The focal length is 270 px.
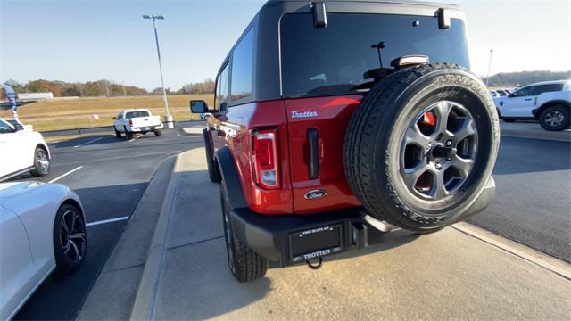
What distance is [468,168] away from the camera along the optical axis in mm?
1886

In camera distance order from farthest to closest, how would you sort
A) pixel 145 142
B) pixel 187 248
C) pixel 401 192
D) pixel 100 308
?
pixel 145 142 > pixel 187 248 > pixel 100 308 > pixel 401 192

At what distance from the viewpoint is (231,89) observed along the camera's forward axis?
291 cm

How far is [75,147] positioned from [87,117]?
30.5 m

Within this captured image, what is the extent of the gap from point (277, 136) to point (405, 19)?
4.52 feet

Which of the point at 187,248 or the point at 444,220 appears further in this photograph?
the point at 187,248

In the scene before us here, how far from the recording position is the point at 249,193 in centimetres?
190

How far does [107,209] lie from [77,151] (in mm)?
9894

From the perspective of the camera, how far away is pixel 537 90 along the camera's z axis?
10.1 m

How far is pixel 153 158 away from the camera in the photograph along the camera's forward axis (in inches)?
372

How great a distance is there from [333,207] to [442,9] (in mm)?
1788

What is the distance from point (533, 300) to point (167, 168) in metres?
7.58

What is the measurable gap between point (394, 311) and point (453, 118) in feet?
4.77

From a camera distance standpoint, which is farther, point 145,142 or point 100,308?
point 145,142

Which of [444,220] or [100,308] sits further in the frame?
[100,308]

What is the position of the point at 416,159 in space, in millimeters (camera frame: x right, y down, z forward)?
(849, -9, 1771)

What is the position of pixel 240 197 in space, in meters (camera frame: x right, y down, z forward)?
(-0.34, 0.28, 2.03)

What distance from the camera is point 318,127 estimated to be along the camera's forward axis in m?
1.77

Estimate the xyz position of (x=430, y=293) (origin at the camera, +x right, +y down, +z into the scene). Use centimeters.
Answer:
(115, 106, 216)

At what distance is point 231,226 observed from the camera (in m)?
2.09

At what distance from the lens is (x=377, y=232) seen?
1848mm

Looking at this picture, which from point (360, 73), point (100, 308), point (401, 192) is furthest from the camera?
point (100, 308)

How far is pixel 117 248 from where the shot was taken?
3424mm
